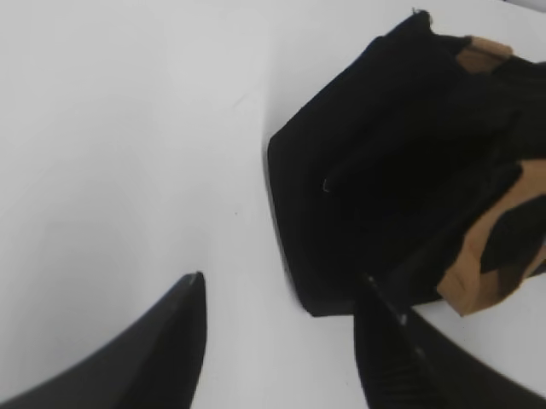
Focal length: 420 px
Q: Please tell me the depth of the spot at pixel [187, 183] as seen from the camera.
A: about 10.9 in
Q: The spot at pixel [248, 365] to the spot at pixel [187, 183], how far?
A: about 4.7 in
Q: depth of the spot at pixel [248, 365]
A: about 9.7 in
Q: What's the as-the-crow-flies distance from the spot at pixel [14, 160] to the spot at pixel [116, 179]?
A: about 2.3 in
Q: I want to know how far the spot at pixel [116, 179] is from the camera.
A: about 10.4 in
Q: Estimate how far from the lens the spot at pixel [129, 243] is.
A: about 9.9 in
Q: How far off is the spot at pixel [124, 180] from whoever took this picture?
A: about 10.5 in
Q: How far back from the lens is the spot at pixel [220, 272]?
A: about 10.4 in
